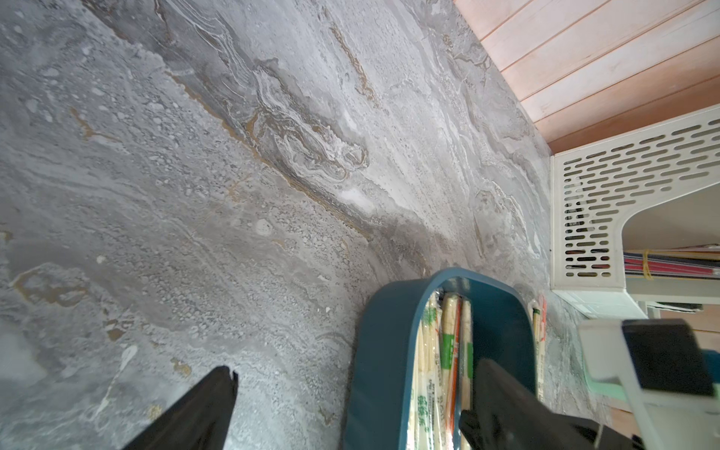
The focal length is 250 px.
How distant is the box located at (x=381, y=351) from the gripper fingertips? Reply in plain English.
6.3 cm in a straight line.
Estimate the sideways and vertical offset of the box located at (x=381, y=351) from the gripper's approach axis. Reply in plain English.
The in-plane displacement from the gripper axis to the box located at (x=381, y=351) amounts to 1.7 cm right and 4.3 cm down.
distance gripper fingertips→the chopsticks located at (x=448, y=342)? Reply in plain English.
My estimate: 14.9 cm.
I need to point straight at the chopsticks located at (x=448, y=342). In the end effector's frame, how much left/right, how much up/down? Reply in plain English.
Move the gripper 8.1 cm right and 8.9 cm down.
